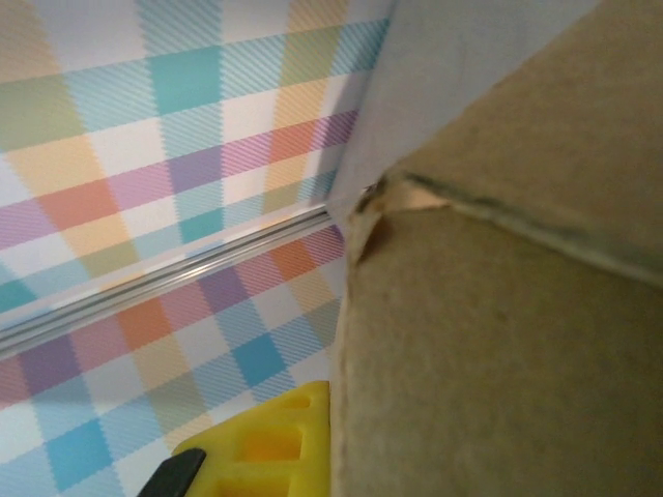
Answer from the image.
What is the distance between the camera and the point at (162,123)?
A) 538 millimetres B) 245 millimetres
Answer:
A
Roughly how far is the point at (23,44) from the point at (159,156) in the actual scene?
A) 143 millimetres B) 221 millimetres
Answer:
B
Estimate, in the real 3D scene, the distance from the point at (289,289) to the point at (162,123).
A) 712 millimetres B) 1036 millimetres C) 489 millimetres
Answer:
C
